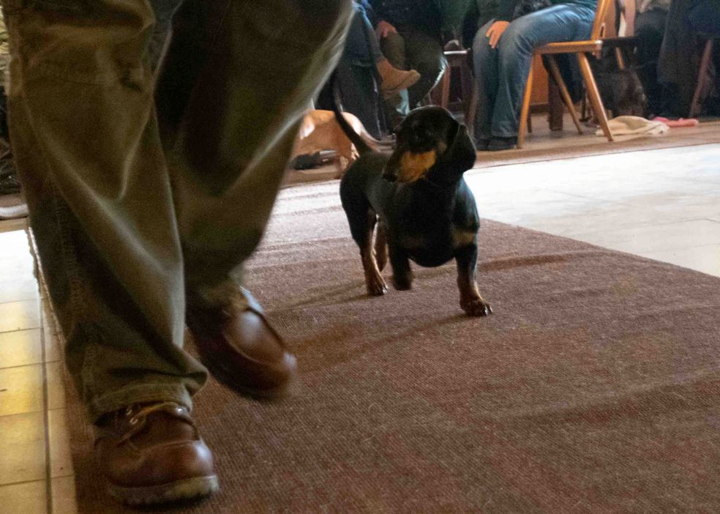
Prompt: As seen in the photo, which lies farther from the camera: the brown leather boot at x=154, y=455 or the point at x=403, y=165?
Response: It would be the point at x=403, y=165.

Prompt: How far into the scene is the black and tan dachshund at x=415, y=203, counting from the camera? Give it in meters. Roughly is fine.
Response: 2.42 meters from the camera.

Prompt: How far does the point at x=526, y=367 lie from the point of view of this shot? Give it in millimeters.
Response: I'd say 2211 millimeters.

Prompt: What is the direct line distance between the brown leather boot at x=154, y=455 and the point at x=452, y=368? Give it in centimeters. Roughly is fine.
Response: Somewhere around 52 centimeters.

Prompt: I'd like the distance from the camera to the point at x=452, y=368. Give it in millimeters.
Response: I'd estimate 2225 millimeters.

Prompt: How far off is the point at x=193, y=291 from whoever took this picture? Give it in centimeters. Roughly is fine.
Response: Roughly 206 centimeters.

